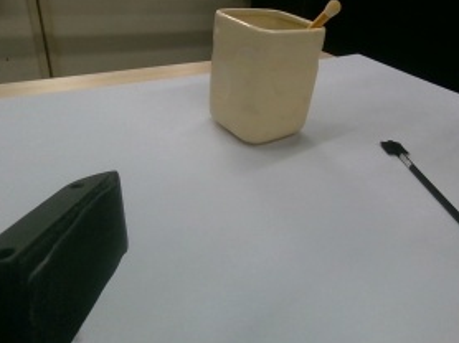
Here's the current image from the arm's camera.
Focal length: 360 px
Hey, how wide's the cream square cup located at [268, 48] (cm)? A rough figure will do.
10
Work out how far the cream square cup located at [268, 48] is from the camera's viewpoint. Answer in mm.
291
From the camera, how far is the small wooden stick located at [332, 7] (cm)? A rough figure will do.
32
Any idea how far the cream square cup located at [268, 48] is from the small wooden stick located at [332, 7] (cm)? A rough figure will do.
8
